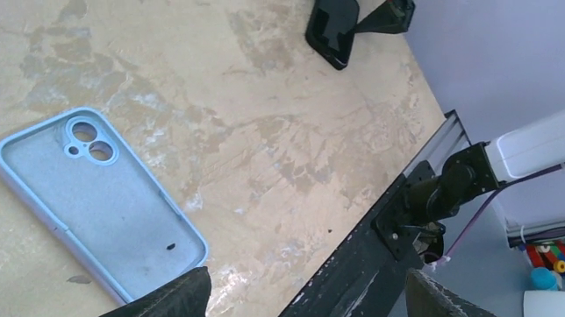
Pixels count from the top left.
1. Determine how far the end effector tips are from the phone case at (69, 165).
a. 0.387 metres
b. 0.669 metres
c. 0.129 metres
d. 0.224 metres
d
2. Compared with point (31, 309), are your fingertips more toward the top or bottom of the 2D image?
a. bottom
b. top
b
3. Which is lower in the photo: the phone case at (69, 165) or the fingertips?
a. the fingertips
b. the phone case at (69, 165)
a
